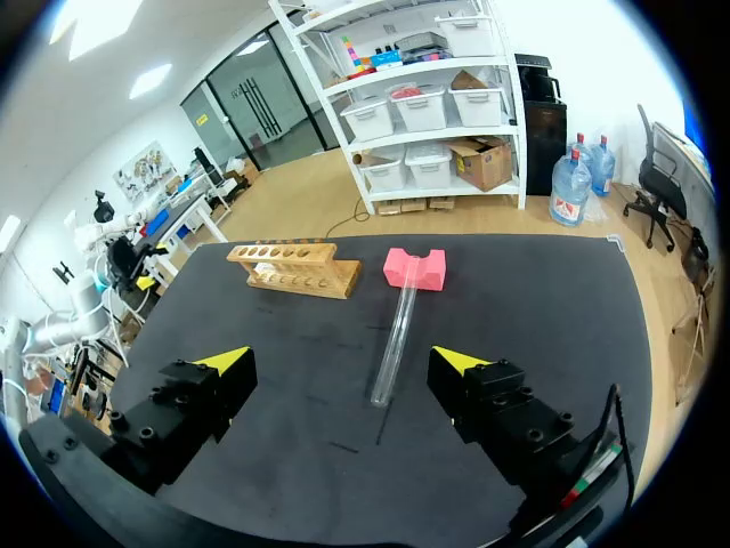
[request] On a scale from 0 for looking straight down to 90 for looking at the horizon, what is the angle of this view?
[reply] ~45 degrees
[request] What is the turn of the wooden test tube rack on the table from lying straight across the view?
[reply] ~16 degrees
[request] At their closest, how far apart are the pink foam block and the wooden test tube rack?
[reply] ~0.053 metres
